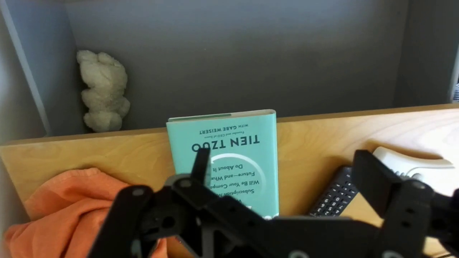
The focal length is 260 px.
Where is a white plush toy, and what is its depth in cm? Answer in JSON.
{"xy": [104, 75], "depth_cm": 54.0}
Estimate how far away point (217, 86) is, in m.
0.620
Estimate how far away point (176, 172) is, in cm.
40.7
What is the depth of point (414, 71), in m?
0.534
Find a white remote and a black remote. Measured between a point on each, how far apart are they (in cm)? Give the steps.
White remote: pixel (434, 171), depth ≈ 39.3 cm
Black remote: pixel (340, 192), depth ≈ 41.9 cm
Gap across the image ≈ 13.6 cm
Depth gap = 41.9 - 39.3 = 2.6 cm
Total distance = √(gap across the image² + depth gap²) = √(13.6² + 2.6²) = 13.8 cm
